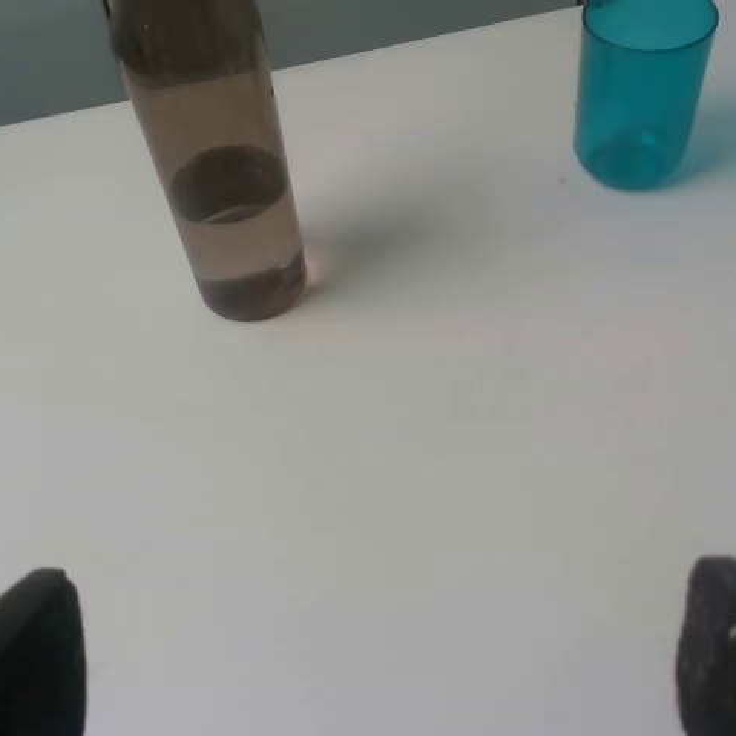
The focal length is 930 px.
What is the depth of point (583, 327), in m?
0.467
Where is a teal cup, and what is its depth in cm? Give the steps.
Location: (643, 92)
Endpoints: (578, 87), (698, 98)
Apparent span = sqrt((698 - 578)^2 + (98 - 87)^2) = 121 px
True span ≈ 6.2 cm
Depth = focal length * true span / apparent span = 930 * 6.2 / 121 = 47.7 cm
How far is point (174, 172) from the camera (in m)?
0.427
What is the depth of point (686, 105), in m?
0.489
